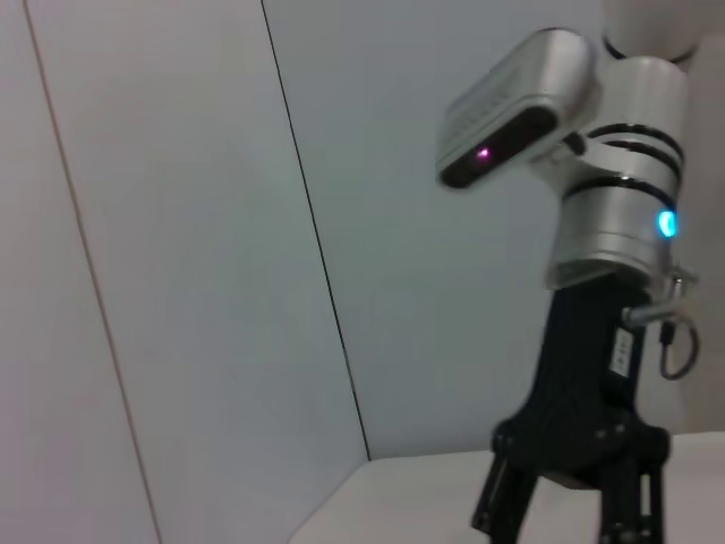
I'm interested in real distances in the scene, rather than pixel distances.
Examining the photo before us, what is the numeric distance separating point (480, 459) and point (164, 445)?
0.407m

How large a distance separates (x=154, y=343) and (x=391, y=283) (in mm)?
349

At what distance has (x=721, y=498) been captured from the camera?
0.616m

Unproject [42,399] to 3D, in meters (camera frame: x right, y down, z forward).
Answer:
(-0.214, 0.085, 0.477)

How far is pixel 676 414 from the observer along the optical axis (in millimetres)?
776

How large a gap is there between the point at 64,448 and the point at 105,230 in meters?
0.171

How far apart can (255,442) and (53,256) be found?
288 millimetres

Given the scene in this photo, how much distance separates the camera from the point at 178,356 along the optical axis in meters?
0.608

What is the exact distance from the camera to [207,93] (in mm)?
713

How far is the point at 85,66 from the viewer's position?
0.566m

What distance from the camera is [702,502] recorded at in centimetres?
61.4

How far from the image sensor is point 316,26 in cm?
81.0

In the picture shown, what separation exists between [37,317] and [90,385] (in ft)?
0.214

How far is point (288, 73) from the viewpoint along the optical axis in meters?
0.837

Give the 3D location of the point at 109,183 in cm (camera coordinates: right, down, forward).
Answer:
(-20.1, -7.5, 56.9)

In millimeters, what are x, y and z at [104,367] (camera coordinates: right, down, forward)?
(-191, 71, 530)

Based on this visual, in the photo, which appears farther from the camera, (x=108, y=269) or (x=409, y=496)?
(x=409, y=496)

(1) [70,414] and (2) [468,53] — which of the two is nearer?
(1) [70,414]

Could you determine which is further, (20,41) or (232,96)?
(232,96)

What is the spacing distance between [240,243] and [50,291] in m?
0.251

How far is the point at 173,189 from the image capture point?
640 mm
